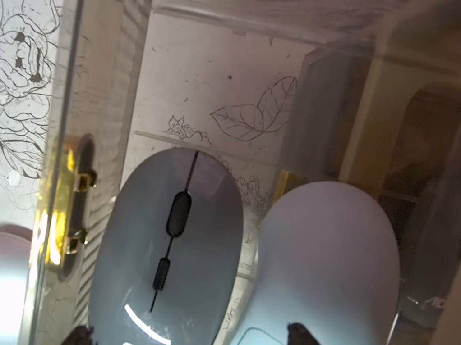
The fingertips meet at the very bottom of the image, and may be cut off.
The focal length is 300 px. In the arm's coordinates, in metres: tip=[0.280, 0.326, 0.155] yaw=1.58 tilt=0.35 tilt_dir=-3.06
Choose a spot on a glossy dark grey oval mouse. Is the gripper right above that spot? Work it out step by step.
Glossy dark grey oval mouse: pixel (170, 250)
Spot straight below the gripper: (192, 296)
Offset right in the image ≈ -0.009 m
Offset up in the image ≈ 0.017 m
Image right, in the arm's axes = (cos(yaw), sin(yaw)) = (cos(1.58), sin(1.58)) = (-0.009, 1.000)
Image up, in the arm's axes = (-sin(yaw), cos(yaw)) = (-1.000, -0.009)
Move = offset right * image right + offset up * image up = -0.009 * (-0.009, 1.000) + 0.017 * (-1.000, -0.009) = (-0.017, -0.009) m
New position = tip + move = (0.280, 0.326) + (-0.017, -0.009) = (0.263, 0.317) m
Distance to move = sqrt((-0.017)^2 + (-0.009)^2) = 0.019 m
Lined up (within 0.02 m)? 0.019 < 0.02, so yes
